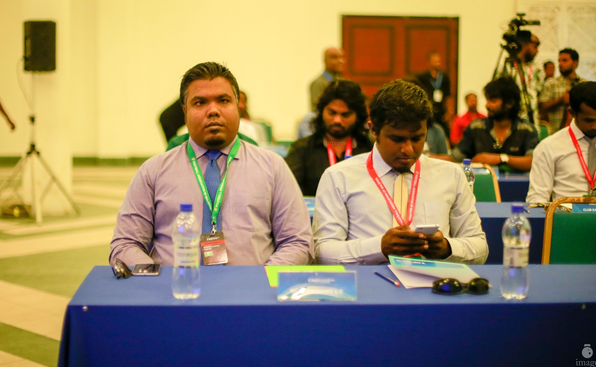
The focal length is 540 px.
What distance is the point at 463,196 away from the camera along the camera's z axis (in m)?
2.00

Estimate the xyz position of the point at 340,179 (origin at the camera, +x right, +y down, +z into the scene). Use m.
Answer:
(0.16, -0.01, 2.02)

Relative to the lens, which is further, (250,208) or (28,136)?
(28,136)

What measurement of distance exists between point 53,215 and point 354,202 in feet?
17.3

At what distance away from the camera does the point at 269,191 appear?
2.01 meters

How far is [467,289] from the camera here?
136 centimetres

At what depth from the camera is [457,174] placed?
2.02 meters

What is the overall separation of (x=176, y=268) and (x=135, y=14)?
1013 centimetres

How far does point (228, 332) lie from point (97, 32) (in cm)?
1032

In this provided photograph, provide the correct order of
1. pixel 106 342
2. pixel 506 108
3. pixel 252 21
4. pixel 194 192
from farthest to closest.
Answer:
pixel 252 21
pixel 506 108
pixel 194 192
pixel 106 342

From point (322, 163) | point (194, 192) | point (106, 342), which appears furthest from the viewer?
point (322, 163)

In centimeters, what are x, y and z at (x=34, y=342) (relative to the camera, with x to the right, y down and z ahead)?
(-129, 78, 263)

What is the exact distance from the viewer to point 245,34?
10422mm

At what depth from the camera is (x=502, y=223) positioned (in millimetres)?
2463

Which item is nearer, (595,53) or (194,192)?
(194,192)

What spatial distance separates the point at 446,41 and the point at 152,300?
10257 mm

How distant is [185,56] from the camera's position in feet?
34.7

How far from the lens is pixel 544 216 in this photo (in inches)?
96.3

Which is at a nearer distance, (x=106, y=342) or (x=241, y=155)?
(x=106, y=342)

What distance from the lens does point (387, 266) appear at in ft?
5.30

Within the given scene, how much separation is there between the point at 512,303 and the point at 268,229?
981mm

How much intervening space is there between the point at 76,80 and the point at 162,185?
9.81m

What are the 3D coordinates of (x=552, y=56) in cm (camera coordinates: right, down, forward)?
(478, -239, 1008)
